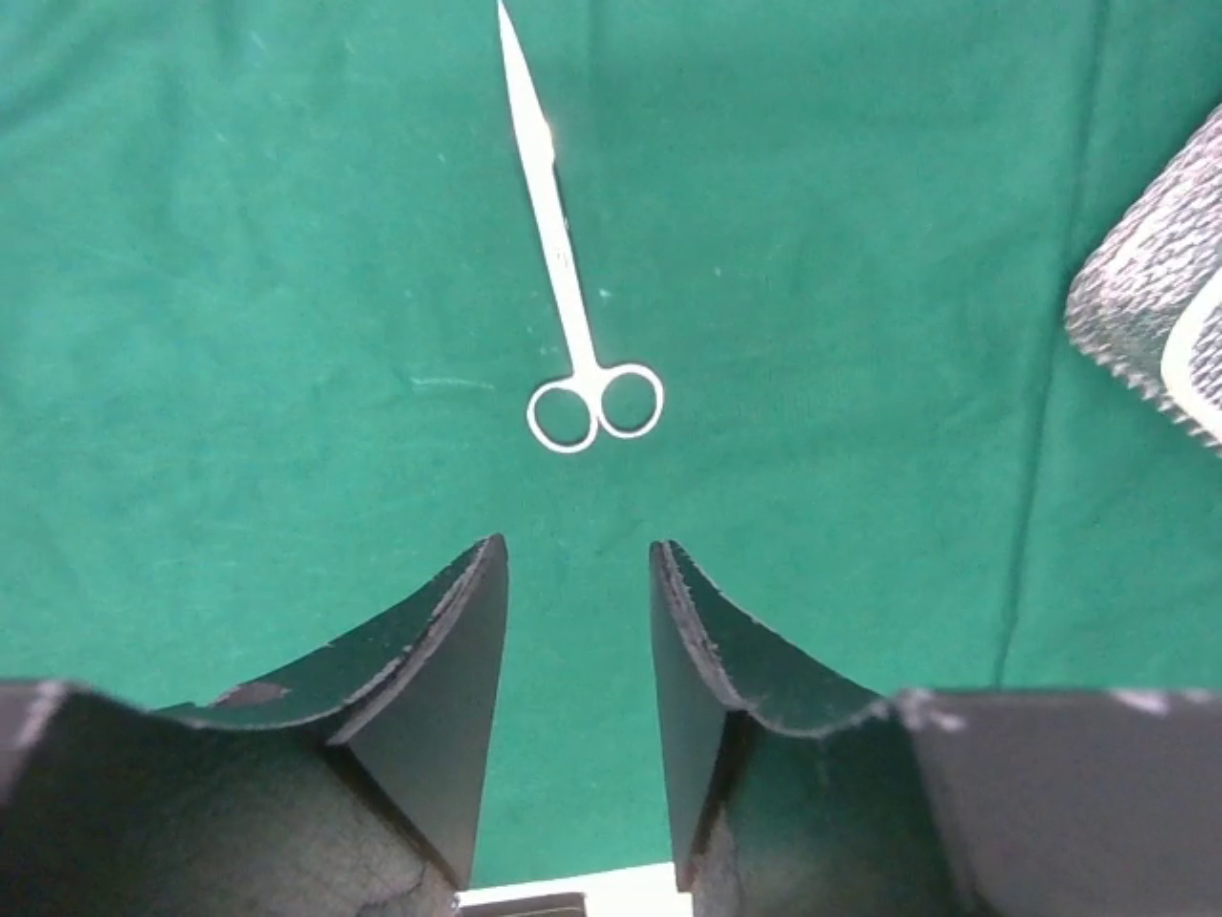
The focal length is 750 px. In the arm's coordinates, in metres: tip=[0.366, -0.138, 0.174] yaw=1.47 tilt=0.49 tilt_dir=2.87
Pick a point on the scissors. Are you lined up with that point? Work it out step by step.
Scissors: pixel (592, 377)
Where the gripper would land: (564, 352)
Gap right in the picture ≈ 0.010 m
Gap up in the picture ≈ -0.010 m
Picture right, in the arm's axes = (cos(yaw), sin(yaw)) = (cos(1.47), sin(1.47)) = (0.101, 0.995)
Picture up, in the arm's axes = (-sin(yaw), cos(yaw)) = (-0.995, 0.101)
Move = gap right × picture right + gap up × picture up = 0.010 × (0.101, 0.995) + (-0.010) × (-0.995, 0.101) = (0.011, 0.009) m
Target = tip + move = (0.366, -0.138) + (0.011, 0.009) = (0.377, -0.129) m
Distance to move = √(0.011² + 0.009²) = 0.014 m
Lined up (within 0.02 m)? 0.014 < 0.02, so yes
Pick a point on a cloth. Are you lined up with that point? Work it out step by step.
Cloth: pixel (281, 329)
Where the gripper would land: (564, 352)
Gap right in the picture ≈ -0.107 m
Gap up in the picture ≈ 0.011 m
Picture right, in the arm's axes = (cos(yaw), sin(yaw)) = (cos(1.47), sin(1.47)) = (0.101, 0.995)
Picture up, in the arm's axes = (-sin(yaw), cos(yaw)) = (-0.995, 0.101)
Move = gap right × picture right + gap up × picture up = -0.107 × (0.101, 0.995) + 0.011 × (-0.995, 0.101) = (-0.022, -0.105) m
Target = tip + move = (0.366, -0.138) + (-0.022, -0.105) = (0.344, -0.243) m
Distance to move = √((-0.022)² + (-0.105)²) = 0.107 m
Lined up (within 0.02 m)? 0.107 ≥ 0.02, so no
